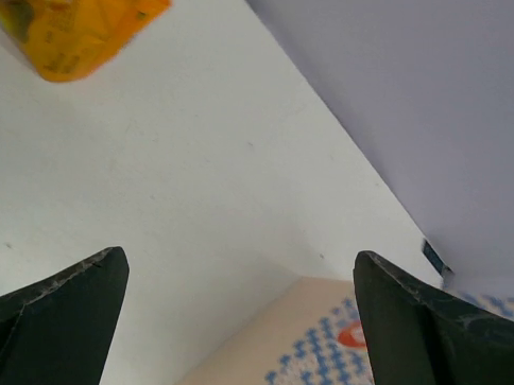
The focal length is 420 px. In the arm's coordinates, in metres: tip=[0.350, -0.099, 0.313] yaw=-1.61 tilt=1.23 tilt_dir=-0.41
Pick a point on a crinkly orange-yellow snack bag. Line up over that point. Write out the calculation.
Crinkly orange-yellow snack bag: at (71, 7)
Where the gripper would land: (4, 275)
Gap right in the picture ≈ -0.002 m
Gap up in the picture ≈ 0.203 m
Picture right, in the arm's axes = (cos(yaw), sin(yaw)) = (cos(-1.61), sin(-1.61)) = (-0.039, -0.999)
Picture up, in the arm's axes = (-sin(yaw), cos(yaw)) = (0.999, -0.039)
Move = gap right × picture right + gap up × picture up = -0.002 × (-0.039, -0.999) + 0.203 × (0.999, -0.039) = (0.203, -0.006) m
New position = tip + move = (0.350, -0.099) + (0.203, -0.006) = (0.553, -0.105) m
Distance to move = √(0.203² + (-0.006)²) = 0.203 m
Already lined up (within 0.02 m)? 0.203 ≥ 0.02, so no
